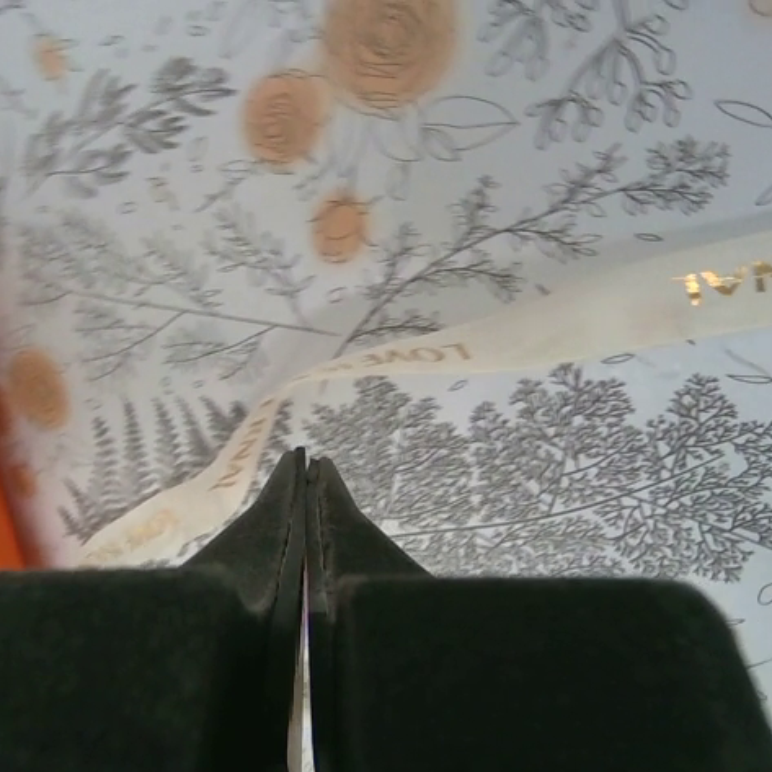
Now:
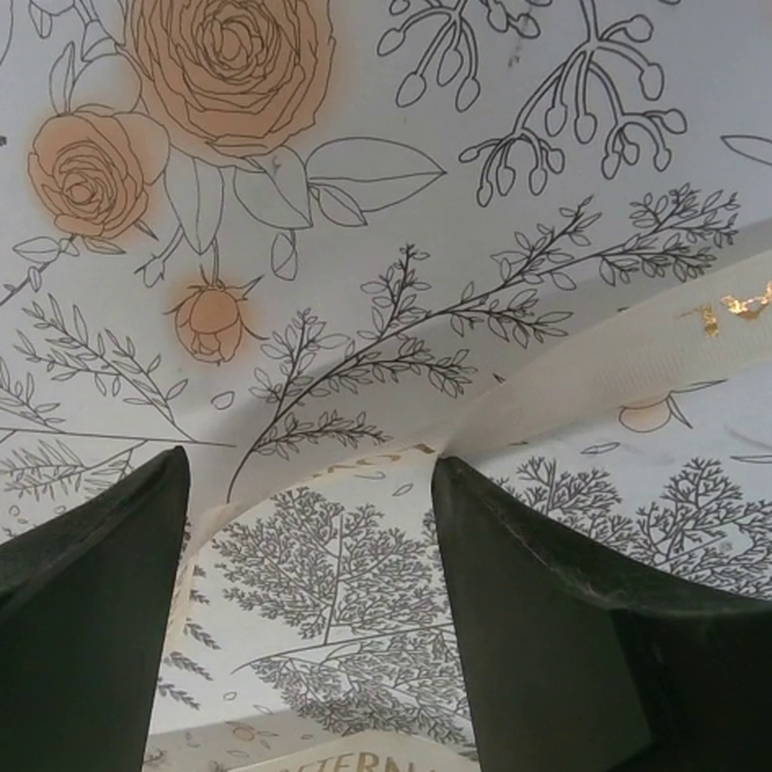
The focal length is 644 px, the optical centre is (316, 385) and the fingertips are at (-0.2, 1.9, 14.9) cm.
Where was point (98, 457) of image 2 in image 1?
[236, 338]
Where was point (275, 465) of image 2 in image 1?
[363, 353]
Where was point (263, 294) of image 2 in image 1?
[379, 210]
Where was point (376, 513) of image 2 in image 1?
[434, 406]
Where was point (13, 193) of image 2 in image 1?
[230, 128]
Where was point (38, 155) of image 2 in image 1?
[252, 103]
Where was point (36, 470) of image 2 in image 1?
[190, 347]
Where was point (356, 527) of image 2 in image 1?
[416, 419]
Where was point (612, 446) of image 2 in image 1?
[628, 357]
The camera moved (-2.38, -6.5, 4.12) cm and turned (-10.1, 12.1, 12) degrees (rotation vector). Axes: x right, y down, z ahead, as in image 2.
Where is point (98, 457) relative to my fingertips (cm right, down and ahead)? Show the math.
In image 1: (236, 338)
Lens distortion: small
With the camera's turn undone = (236, 338) rotated by (10.1, -12.1, -12) degrees = (67, 250)
Parallax in y = 250 - 457 = -207 px
Pixels from centre = 250 - 385 = -135 px
Depth = (focal length · move down - pixels from centre · move ahead) / parallax = (644 · (-6.5) - (-135) · 4.12) / (-207) = (-4186 - (-556.2)) / (-207) = -3629.8 / (-207) = 17.5 cm
Right of the camera = (x - centre x) · depth / focal length = (98 - 316) · 17.5 / 644 = -5.9 cm
Down from the camera = (y - centre y) · depth / focal length = (457 - 385) · 17.5 / 644 = 2.0 cm
From the fingertips = (right, down, depth) - fingertips = (-5.9, 2.0, 17.5) - (-0.2, 1.9, 14.9) = (-5.7, 0.1, 2.6) cm
Between the fingers? no
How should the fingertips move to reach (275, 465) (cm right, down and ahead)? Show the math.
In image 1: (363, 353)
Lens distortion: small
With the camera's turn undone = (363, 353) rotated by (10.1, -12.1, -12) degrees = (206, 242)
Parallax in y = 242 - 465 = -223 px
Pixels from centre = 242 - 385 = -143 px
Depth = (focal length · move down - pixels from centre · move ahead) / parallax = (644 · (-6.5) - (-143) · 4.12) / (-223) = (-4186 - (-589.16)) / (-223) = -3596.84 / (-223) = 16.1 cm
Right of the camera = (x - centre x) · depth / focal length = (275 - 316) · 16.1 / 644 = -1.0 cm
Down from the camera = (y - centre y) · depth / focal length = (465 - 385) · 16.1 / 644 = 2.0 cm
From the fingertips = (right, down, depth) - fingertips = (-1.0, 2.0, 16.1) - (-0.2, 1.9, 14.9) = (-0.8, 0.1, 1.2) cm
Between the fingers? maybe
